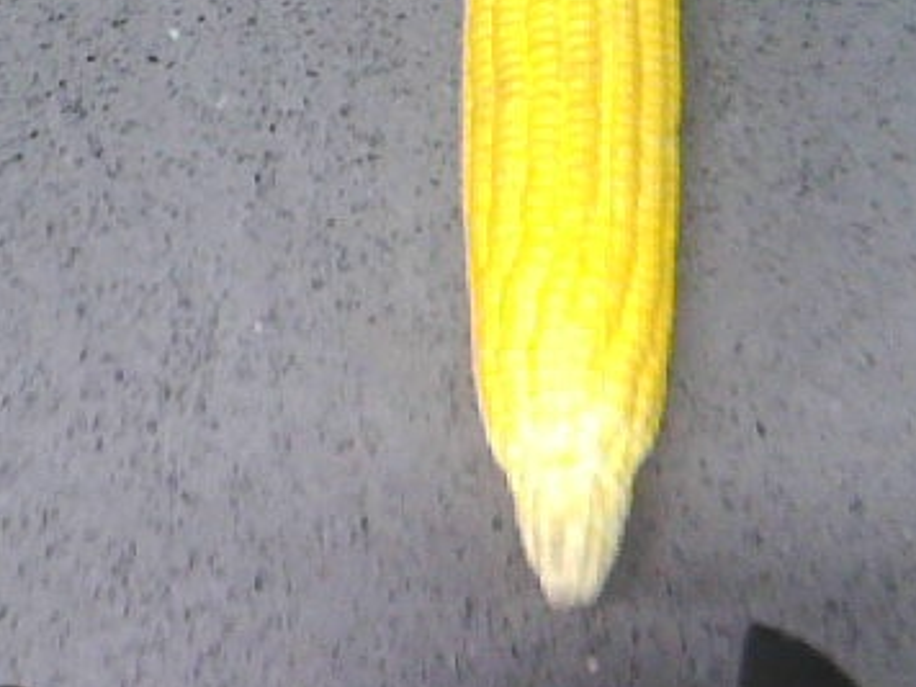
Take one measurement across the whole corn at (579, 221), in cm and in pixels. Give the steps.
Physical size ≈ 4.8 cm
Opposite edges: (464, 221), (680, 221)
Apparent size = 680 − 464 = 216 px
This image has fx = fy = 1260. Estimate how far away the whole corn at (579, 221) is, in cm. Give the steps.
Distance = focal length × physical size ÷ apparent size = 1260 × 4.8 ÷ 216 = 28.0 cm
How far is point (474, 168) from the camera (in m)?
0.285
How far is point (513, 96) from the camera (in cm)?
28.1
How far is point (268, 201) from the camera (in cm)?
31.6
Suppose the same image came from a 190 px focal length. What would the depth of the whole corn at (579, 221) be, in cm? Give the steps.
Distance = focal length × physical size ÷ apparent size = 190 × 4.8 ÷ 216 = 4.2 cm
